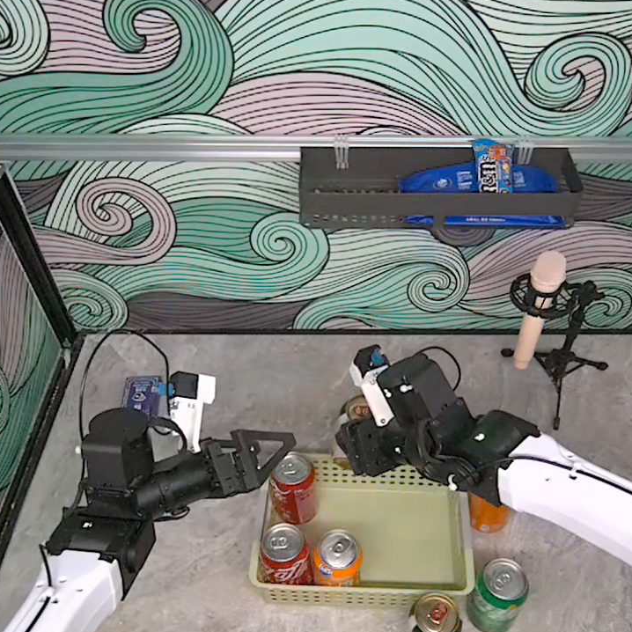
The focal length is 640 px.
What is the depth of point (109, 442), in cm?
60.3
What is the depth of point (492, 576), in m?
0.805
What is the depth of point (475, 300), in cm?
121.3
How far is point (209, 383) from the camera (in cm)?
73.4
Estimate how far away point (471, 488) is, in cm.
59.5
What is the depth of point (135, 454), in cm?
62.8
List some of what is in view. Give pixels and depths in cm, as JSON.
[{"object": "red cola can", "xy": [285, 547], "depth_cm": 83.0}, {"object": "green soda can", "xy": [497, 604], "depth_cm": 79.7}, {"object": "green gold-top can front", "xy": [437, 619], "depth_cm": 77.1}, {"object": "beige microphone", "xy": [550, 268], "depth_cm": 91.7}, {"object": "black microphone tripod stand", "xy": [562, 310], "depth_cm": 94.9}, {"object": "blue snack bag", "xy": [531, 179], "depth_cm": 93.9}]
